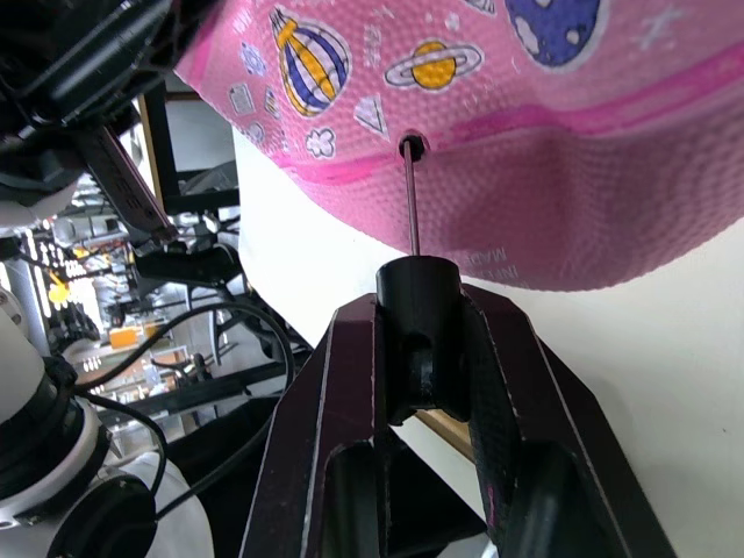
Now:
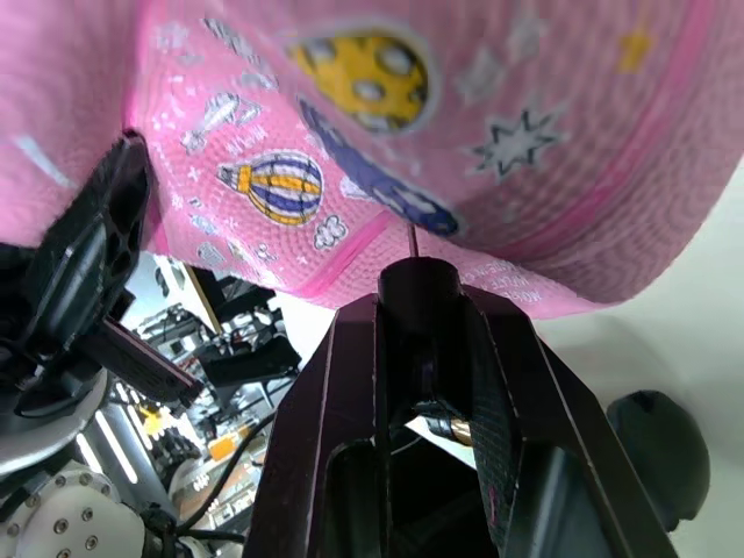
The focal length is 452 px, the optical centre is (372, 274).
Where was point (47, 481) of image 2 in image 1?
out of view
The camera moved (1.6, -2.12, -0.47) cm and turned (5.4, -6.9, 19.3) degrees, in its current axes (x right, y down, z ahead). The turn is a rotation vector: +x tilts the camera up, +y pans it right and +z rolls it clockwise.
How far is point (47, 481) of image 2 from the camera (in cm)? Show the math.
Same point in image 1: out of view, so can't triangulate
Estimated depth ≈ 17.1 cm
